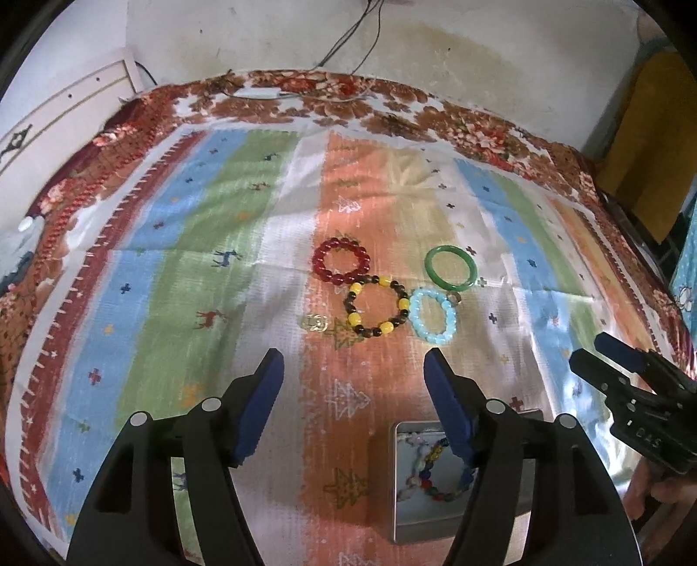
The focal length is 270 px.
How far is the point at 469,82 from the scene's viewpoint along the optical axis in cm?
70.7

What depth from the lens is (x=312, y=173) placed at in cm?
43.2

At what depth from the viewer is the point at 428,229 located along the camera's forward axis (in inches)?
15.52

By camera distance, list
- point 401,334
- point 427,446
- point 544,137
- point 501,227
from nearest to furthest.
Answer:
1. point 427,446
2. point 401,334
3. point 501,227
4. point 544,137

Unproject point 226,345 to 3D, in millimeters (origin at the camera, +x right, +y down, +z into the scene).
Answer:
(-123, 56, 234)

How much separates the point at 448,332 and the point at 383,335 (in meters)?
0.078

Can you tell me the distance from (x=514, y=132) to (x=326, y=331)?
1.049 m

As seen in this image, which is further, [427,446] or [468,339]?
[468,339]

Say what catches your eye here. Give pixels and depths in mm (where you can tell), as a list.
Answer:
- striped bedspread (174, 270): 269 mm
- red bead bracelet (340, 260)
- black-and-yellow bead bracelet (376, 308)
- green bangle (450, 266)
- small ring (454, 297)
- pale blue bead bracelet (434, 316)

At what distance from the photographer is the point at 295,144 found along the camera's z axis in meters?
0.482

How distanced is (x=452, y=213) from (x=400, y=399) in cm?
33.0

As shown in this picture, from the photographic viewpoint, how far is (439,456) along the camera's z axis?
0.204 m

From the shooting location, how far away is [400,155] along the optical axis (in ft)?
1.742

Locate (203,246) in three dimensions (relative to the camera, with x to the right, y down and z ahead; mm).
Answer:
(-188, -52, 297)

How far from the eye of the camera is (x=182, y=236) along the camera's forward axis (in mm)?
301

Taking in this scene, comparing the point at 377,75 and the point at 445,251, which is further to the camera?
the point at 377,75

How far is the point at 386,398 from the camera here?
235mm

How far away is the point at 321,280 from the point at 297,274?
2.9 cm
